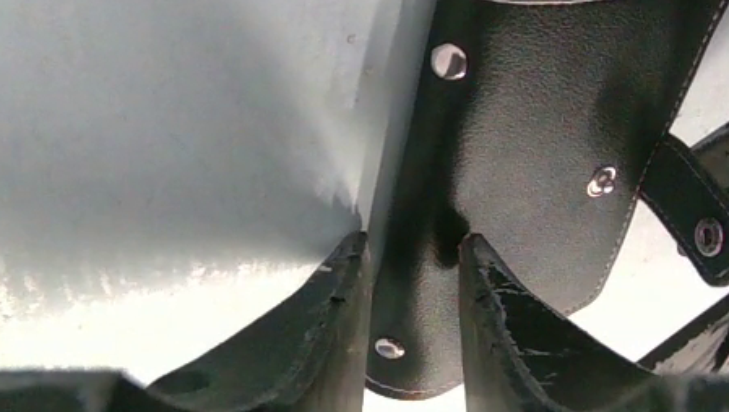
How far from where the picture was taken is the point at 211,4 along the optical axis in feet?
0.321

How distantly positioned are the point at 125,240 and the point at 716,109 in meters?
0.198

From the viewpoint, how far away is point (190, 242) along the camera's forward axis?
4.87 inches

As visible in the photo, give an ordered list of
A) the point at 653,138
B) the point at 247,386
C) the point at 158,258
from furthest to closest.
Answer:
the point at 653,138 > the point at 158,258 > the point at 247,386

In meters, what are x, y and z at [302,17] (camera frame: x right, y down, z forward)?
(-0.009, -0.029, 0.108)

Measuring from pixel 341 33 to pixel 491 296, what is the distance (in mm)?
49

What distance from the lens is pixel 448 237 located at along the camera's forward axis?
0.489 feet

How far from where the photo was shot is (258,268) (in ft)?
0.453

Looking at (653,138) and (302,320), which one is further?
(653,138)

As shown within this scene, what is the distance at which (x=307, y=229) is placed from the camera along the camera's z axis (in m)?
0.140

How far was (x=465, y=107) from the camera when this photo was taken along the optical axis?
5.06 inches

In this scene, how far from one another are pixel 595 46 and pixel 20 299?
110mm

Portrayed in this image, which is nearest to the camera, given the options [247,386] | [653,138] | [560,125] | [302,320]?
[247,386]

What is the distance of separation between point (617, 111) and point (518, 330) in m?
0.080

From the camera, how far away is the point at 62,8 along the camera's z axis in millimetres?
87

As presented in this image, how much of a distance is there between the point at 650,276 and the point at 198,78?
9.50 inches

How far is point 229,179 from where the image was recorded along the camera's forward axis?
120mm

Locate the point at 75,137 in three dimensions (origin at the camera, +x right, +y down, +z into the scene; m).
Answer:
(-0.039, -0.010, 0.099)

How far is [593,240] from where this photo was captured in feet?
0.605

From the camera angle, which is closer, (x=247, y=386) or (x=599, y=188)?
(x=247, y=386)

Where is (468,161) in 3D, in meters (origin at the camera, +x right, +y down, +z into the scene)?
(0.021, -0.009, 0.137)

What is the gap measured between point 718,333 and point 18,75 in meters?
0.456

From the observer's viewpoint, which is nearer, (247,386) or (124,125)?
(247,386)
